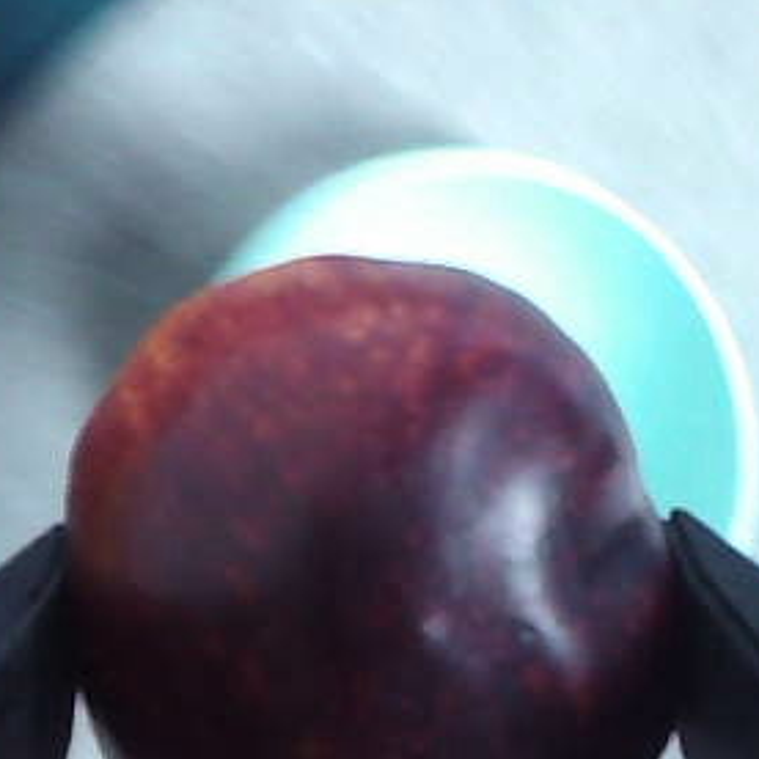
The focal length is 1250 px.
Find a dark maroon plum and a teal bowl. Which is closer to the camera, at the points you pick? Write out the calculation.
Dark maroon plum: pixel (372, 584), depth ≈ 9.4 cm
Teal bowl: pixel (507, 218), depth ≈ 29.4 cm
Comparison: 9.4 < 29.4
Closer to the camera: dark maroon plum
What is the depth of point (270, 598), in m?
0.095
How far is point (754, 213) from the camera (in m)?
0.341
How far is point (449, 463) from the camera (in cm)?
9.6
